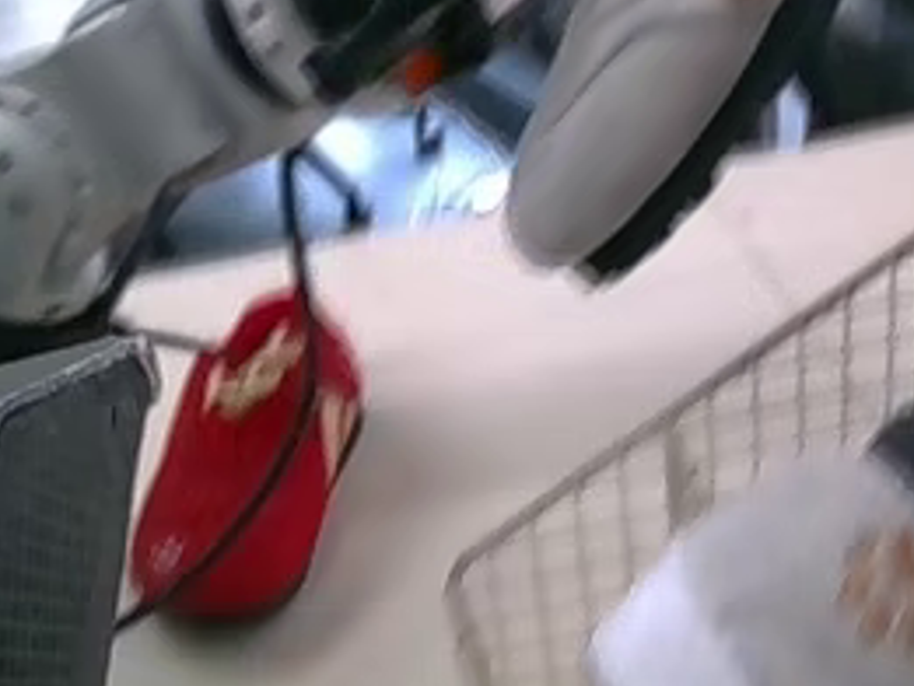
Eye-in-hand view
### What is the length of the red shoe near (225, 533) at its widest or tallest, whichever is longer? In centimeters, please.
Somewhere around 13.1 cm.

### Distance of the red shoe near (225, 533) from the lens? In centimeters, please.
About 49.4 cm from the camera.

